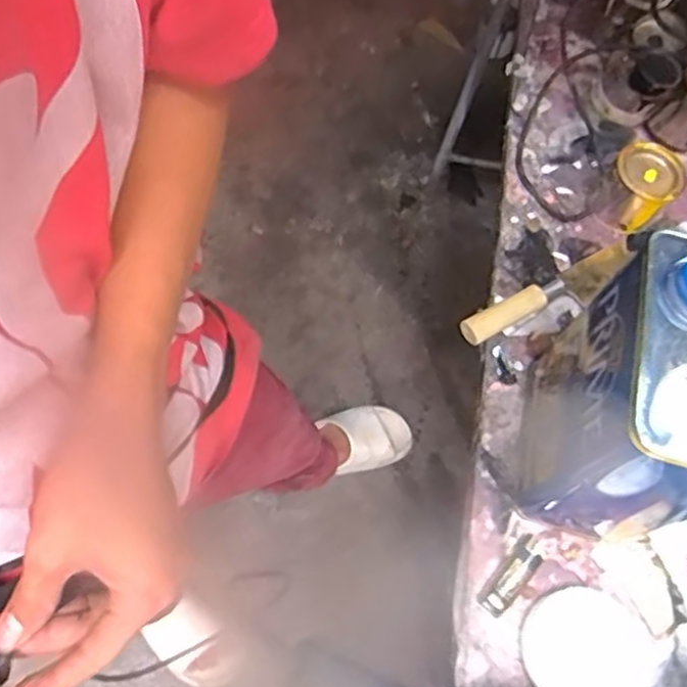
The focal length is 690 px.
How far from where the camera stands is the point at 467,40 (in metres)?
1.92

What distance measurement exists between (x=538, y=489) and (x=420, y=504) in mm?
739

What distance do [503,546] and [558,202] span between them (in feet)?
1.31

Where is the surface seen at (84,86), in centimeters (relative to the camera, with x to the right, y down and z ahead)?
(-10.3, -10.3, 26.2)

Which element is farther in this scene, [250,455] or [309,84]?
[309,84]

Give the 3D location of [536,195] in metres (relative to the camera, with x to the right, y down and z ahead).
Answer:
(0.223, -0.175, 0.835)

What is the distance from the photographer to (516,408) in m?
0.72

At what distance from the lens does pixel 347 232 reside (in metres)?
1.62

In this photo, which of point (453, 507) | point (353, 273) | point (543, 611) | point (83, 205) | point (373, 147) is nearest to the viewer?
point (83, 205)

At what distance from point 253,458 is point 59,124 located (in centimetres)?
43.7

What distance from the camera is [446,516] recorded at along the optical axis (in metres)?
1.36

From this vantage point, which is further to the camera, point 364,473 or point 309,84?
point 309,84

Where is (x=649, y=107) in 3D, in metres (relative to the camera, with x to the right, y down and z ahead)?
(0.351, -0.274, 0.832)

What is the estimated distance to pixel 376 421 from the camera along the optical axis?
4.445 feet

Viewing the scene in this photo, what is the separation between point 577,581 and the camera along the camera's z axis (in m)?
0.65

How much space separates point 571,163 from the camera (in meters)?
0.86

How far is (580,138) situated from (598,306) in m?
0.37

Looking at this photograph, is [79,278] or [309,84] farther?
[309,84]

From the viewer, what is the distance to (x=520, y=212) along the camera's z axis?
82.4 centimetres

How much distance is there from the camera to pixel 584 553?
0.67m

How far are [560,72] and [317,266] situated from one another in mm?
754

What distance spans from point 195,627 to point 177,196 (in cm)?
93.6

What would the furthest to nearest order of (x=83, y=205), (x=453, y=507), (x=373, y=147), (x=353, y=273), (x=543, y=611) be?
(x=373, y=147), (x=353, y=273), (x=453, y=507), (x=543, y=611), (x=83, y=205)
